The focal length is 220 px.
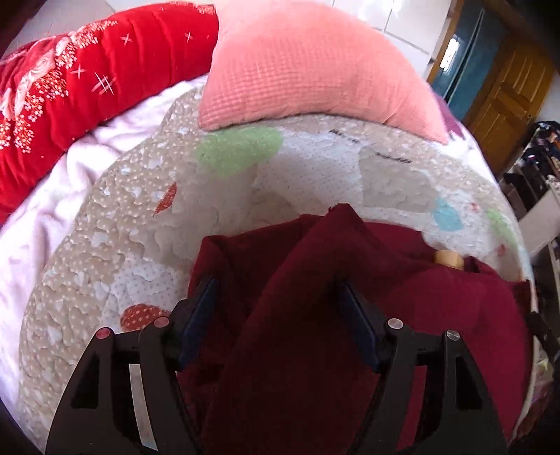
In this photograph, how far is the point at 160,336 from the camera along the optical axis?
64mm

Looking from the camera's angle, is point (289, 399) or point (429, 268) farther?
point (429, 268)

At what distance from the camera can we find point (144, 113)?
255mm

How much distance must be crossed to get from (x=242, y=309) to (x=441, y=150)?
0.426 m

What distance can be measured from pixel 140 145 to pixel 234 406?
260 millimetres

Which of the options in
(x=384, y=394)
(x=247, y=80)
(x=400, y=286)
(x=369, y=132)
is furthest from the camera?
(x=369, y=132)

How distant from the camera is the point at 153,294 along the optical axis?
0.415 ft

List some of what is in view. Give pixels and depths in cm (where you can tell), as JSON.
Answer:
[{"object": "dark red garment", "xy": [315, 315], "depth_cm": 11.0}, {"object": "quilted bedspread", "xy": [140, 217], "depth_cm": 15.5}, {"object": "pink pillow", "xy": [308, 70], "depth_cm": 18.9}, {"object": "red floral quilt", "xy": [70, 105]}]

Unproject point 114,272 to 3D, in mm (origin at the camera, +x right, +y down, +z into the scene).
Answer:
(-122, 32, 127)

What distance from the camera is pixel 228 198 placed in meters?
0.175

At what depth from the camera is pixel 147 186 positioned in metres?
0.174

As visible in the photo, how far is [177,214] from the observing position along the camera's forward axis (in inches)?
6.38

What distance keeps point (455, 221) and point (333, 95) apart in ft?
0.709

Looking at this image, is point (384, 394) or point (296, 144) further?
point (296, 144)

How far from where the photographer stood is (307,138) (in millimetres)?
224

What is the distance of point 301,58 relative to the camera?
181 millimetres

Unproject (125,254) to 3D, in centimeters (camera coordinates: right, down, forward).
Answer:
(-11.7, 1.9, 13.6)

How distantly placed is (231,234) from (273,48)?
20.7 cm
